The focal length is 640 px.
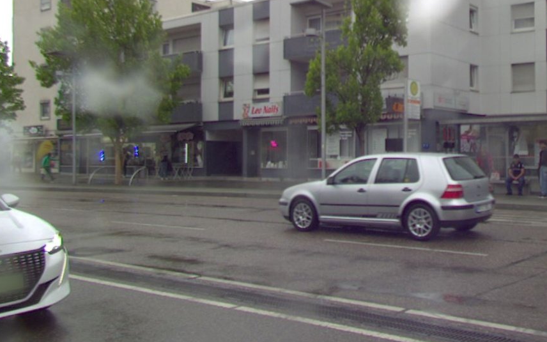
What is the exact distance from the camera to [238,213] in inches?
622

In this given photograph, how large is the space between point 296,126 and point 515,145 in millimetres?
10596

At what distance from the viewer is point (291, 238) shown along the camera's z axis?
10684 millimetres

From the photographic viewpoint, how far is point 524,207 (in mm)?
10009

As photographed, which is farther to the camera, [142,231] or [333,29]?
[333,29]

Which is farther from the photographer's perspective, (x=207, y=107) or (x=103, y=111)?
(x=207, y=107)

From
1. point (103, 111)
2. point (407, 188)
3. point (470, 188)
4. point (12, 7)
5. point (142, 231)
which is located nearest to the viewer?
point (470, 188)

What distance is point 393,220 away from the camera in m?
10.4

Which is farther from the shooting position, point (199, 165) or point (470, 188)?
point (199, 165)

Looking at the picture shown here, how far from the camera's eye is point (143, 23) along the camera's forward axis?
32678 mm

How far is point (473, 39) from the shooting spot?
29.3 metres

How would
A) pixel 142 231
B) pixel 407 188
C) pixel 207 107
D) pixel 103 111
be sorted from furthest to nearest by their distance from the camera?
pixel 207 107 > pixel 103 111 > pixel 142 231 > pixel 407 188

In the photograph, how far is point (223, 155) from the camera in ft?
123

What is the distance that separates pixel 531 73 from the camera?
2815cm

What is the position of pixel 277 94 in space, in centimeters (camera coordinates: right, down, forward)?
(24, -374, 3225)

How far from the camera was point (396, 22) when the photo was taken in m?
22.4

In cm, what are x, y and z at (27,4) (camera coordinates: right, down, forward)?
(-1928, -1290, 5313)

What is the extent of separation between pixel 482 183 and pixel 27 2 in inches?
2002

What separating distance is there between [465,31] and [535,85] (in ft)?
13.3

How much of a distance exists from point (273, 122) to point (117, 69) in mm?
8653

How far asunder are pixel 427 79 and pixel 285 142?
335 inches

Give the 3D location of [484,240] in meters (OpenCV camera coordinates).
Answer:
(3.36, 1.08, 9.86)

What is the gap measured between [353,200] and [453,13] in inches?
767
